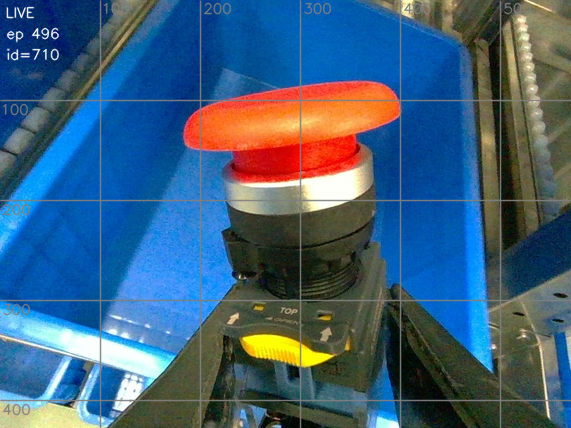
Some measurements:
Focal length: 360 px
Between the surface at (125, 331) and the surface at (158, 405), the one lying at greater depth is the surface at (125, 331).
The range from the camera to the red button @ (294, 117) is 0.061 m.
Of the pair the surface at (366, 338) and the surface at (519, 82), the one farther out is the surface at (519, 82).
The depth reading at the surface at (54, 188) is 0.234 m.
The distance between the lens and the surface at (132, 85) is 0.303 m.
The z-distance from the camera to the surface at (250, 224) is 0.073 m.
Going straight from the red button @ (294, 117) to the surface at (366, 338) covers 0.045 m.
